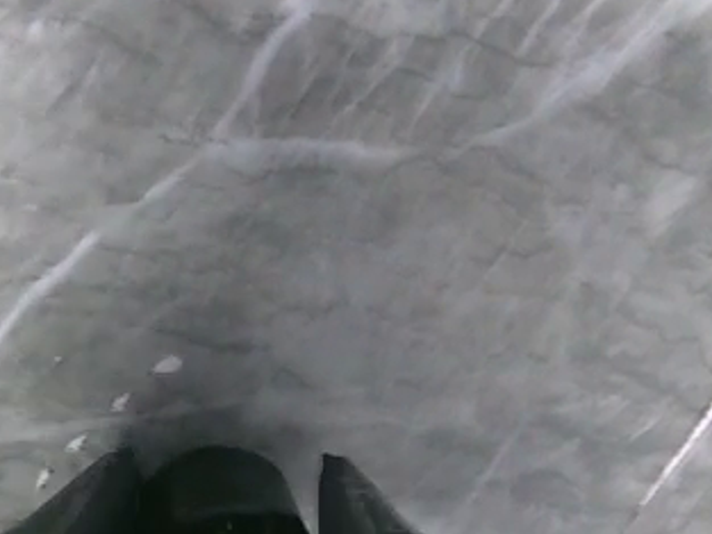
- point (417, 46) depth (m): 0.134
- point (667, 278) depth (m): 0.162
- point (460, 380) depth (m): 0.158
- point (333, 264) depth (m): 0.143
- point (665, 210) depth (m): 0.156
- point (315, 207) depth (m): 0.139
